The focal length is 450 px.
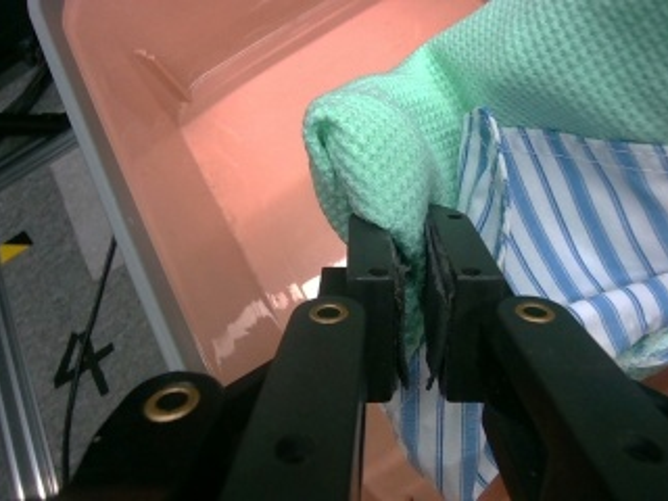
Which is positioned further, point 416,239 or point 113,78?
point 113,78

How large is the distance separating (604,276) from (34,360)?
3.718 ft

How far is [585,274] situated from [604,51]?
0.174 feet

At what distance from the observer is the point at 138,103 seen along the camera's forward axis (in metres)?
0.218

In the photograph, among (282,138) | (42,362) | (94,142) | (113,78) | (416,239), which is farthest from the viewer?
(42,362)

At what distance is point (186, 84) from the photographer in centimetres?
26.0

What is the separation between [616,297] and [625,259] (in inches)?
0.51

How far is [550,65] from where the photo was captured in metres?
0.115

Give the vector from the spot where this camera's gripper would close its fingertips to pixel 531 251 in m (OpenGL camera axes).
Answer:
(0.030, 0.002, 0.000)

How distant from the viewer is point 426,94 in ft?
0.414

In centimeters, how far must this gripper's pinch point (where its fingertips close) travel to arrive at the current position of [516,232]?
2.8

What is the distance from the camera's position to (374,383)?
0.085 m

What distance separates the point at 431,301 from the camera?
94 mm

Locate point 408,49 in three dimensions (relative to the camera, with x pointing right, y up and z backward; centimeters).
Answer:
(4.0, 10.8, -23.9)

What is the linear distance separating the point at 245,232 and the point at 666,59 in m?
0.182

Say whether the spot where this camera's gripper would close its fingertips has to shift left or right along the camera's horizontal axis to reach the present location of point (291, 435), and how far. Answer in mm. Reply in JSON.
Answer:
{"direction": "left", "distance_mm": 25}

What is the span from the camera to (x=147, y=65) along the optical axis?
0.236m

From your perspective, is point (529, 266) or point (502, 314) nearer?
point (502, 314)

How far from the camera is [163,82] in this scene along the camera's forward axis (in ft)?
0.813

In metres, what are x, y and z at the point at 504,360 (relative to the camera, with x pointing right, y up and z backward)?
(0.026, -0.017, -0.068)

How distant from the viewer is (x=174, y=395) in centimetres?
6.4

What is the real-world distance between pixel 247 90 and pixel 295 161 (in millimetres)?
55

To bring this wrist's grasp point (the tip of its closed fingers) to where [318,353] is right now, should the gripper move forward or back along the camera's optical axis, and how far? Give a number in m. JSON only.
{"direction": "back", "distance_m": 0.044}

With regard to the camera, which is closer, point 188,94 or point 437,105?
point 437,105

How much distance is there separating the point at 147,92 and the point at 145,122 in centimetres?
3.4

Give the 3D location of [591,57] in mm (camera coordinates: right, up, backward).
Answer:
(64, 48, -106)

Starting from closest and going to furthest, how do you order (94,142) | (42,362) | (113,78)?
1. (94,142)
2. (113,78)
3. (42,362)
